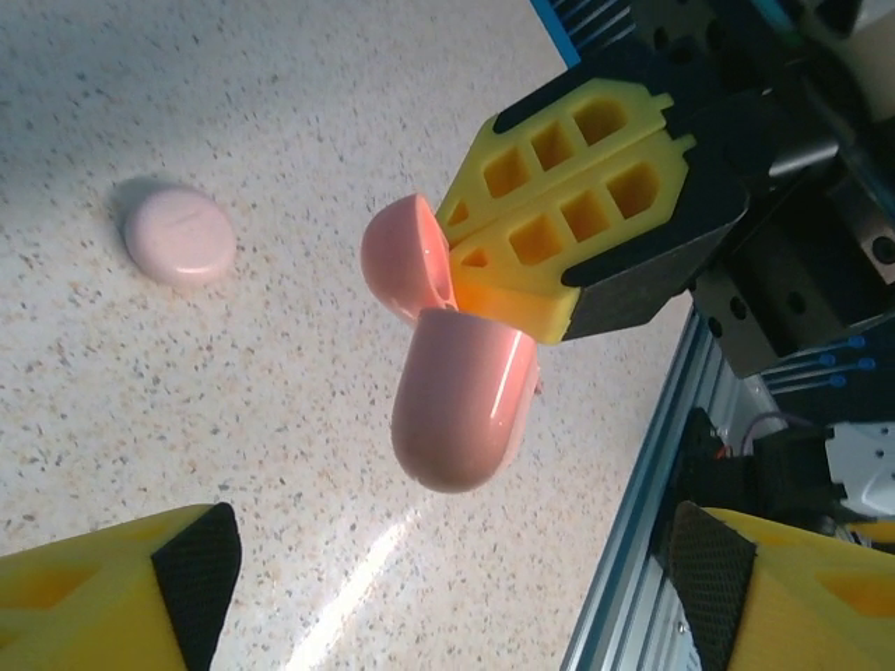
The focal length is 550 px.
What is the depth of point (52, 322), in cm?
22.5
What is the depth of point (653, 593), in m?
0.463
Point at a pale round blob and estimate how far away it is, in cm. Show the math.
Location: (178, 234)
Opposite edges: (146, 275), (216, 206)
Size in pixels = √((216 − 146)² + (275 − 206)²) = 98 px
Actual size ≈ 4.6 cm
Depth = focal length × actual size ÷ size in pixels = 550 × 4.6 ÷ 98 = 25.8 cm
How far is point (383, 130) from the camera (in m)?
0.389
